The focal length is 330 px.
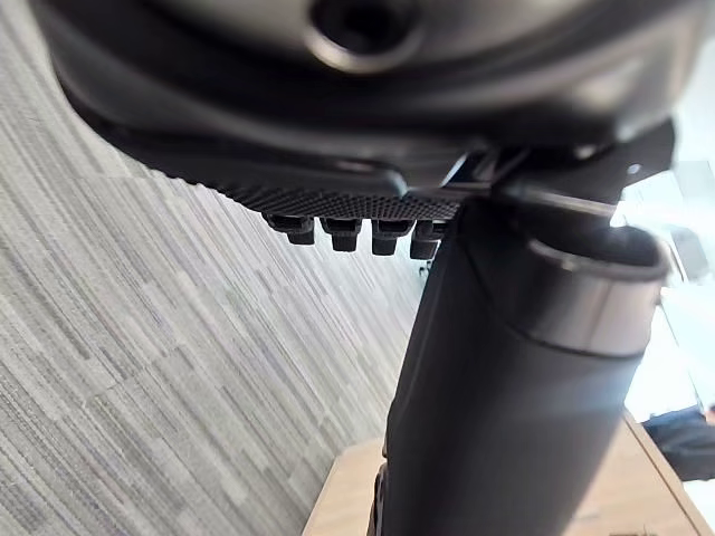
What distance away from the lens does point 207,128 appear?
0.158ft

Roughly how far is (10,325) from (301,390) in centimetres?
70.3

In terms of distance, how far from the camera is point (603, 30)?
3.5cm

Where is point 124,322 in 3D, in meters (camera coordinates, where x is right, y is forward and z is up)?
(-0.536, 0.720, -0.077)

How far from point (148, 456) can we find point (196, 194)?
29.46 inches

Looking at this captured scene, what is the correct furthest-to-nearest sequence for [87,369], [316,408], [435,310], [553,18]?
[316,408] > [87,369] > [435,310] > [553,18]

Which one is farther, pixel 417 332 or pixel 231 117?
pixel 417 332

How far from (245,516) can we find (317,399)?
40.4 cm

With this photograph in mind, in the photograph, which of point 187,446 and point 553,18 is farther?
point 187,446

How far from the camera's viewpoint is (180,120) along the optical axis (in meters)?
0.048

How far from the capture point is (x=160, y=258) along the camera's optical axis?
852 mm

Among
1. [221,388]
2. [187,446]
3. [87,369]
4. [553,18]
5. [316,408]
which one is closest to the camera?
[553,18]

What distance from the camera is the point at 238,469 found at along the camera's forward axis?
798 millimetres

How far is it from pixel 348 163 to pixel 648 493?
28.89 inches

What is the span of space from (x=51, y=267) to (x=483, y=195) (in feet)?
2.869

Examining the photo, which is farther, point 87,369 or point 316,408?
point 316,408

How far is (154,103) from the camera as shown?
0.046 meters

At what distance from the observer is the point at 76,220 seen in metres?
0.718

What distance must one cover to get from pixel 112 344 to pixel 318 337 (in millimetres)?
680

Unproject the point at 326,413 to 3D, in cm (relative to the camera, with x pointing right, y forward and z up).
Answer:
(-15.6, 113.5, -43.3)

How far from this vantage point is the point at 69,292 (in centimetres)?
65.7

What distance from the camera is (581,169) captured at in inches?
1.93

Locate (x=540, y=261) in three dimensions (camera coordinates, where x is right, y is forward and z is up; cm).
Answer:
(2.3, 4.6, 0.3)
